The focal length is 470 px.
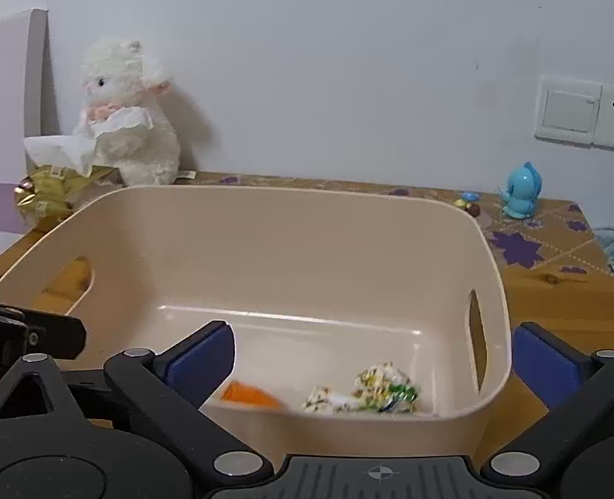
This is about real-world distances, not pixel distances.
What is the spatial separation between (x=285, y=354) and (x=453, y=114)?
40.5cm

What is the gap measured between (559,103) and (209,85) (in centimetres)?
49.8

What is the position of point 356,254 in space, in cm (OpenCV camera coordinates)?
(3.8, 0.4, 36.4)

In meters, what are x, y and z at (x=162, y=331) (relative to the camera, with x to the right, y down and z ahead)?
(-0.130, 0.073, 0.401)

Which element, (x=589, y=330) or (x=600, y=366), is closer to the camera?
(x=600, y=366)

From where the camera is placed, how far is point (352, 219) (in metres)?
0.352

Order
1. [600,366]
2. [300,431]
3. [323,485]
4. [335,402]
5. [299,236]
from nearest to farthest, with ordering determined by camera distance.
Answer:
[323,485] < [600,366] < [300,431] < [335,402] < [299,236]

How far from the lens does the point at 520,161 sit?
0.597 m

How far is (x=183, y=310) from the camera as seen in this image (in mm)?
418

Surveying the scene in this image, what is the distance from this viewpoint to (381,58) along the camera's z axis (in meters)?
0.575

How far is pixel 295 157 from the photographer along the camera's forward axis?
26.77 inches

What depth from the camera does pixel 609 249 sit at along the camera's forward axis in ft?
1.850

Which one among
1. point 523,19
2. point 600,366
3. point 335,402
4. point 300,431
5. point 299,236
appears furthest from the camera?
point 523,19

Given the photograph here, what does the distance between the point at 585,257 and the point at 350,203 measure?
31.2cm

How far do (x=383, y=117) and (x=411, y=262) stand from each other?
0.325m

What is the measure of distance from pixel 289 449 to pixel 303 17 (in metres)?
0.548

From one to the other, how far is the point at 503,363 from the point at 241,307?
0.863 feet

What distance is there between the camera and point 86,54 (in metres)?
0.572

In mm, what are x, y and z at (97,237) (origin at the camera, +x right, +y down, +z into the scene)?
(-173, -8, 358)

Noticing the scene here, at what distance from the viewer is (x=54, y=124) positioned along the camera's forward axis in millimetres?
755

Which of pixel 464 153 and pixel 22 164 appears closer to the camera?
pixel 464 153

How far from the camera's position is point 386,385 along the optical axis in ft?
1.000

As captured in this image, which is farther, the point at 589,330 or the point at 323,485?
the point at 589,330
